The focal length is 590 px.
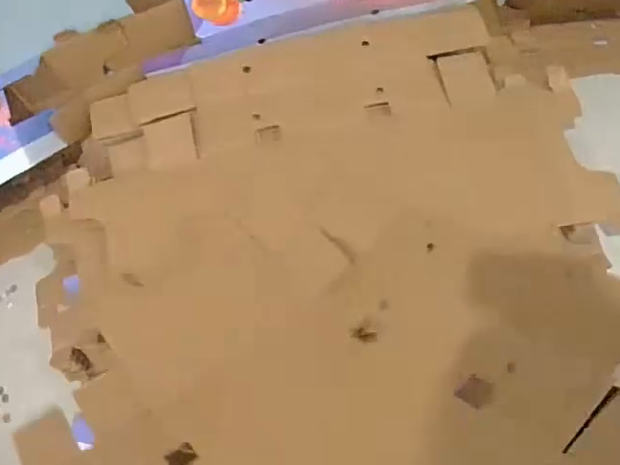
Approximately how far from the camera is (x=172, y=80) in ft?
3.243

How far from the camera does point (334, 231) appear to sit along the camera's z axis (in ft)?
2.635

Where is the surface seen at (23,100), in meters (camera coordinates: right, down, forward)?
(-0.494, -0.257, 0.931)

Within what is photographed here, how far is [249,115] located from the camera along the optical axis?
95.7cm

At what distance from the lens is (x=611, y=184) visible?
90.8 cm

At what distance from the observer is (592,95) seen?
0.986 meters

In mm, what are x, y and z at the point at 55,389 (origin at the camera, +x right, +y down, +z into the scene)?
(-413, 231, 857)

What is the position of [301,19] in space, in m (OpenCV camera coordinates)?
(-0.019, -0.367, 0.962)

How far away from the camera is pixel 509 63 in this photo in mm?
992

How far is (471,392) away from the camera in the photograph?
1.730 ft

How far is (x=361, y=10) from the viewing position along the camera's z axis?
971mm

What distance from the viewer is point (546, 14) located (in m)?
1.058
